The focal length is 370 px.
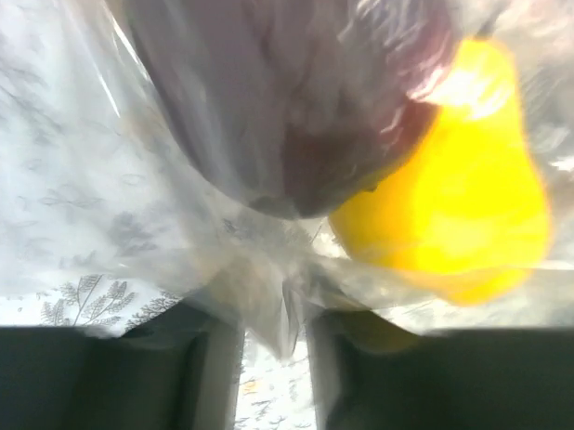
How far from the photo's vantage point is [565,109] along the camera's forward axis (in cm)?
17.2

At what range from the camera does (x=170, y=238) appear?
16.1 centimetres

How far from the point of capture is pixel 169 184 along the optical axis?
147mm

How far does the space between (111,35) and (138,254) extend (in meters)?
0.09

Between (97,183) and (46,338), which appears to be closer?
(46,338)

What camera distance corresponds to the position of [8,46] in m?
0.11

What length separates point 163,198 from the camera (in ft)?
0.49

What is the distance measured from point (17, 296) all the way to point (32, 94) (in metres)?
0.10

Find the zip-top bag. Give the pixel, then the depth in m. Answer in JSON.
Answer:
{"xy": [218, 273], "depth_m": 0.175}

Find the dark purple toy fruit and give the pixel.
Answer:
(293, 97)

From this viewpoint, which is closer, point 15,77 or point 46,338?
point 46,338

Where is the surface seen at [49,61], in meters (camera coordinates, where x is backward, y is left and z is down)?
(-0.115, 0.076, -0.049)

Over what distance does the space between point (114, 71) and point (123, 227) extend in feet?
0.21

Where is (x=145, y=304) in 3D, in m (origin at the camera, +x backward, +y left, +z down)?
(-0.179, 0.071, 0.044)

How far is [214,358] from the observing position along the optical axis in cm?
4.1

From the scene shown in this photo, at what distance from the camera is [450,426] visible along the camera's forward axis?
28 millimetres

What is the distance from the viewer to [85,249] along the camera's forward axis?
0.506 ft

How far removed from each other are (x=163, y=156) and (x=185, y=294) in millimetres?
74
